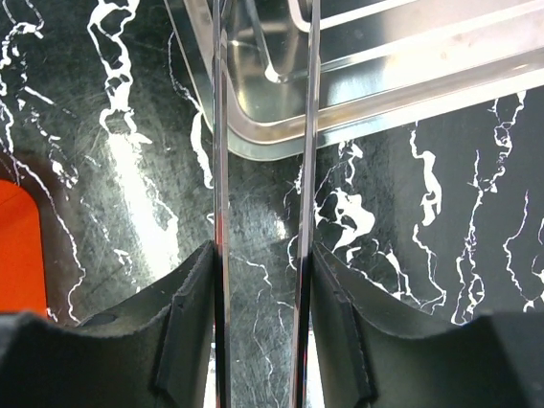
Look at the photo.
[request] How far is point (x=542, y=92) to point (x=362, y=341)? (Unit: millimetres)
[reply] 238
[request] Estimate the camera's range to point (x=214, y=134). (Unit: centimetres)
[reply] 22
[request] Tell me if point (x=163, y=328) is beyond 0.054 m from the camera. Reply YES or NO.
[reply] YES
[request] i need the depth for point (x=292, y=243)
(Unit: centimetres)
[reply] 26
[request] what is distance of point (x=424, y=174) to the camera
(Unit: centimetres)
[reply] 25
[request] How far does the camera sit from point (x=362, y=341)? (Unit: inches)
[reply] 3
